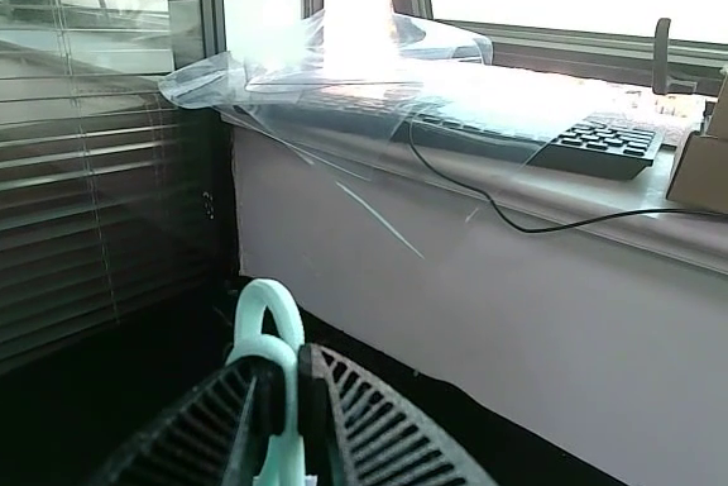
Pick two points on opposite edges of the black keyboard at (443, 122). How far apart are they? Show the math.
Physical size ≈ 32.8 cm
Edges: (304, 98), (653, 158)
Size in pixels = √((653 - 304)² + (158 - 98)²) = 354 px
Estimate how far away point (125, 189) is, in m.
0.726
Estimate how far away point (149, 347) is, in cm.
73.7
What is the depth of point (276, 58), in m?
0.672
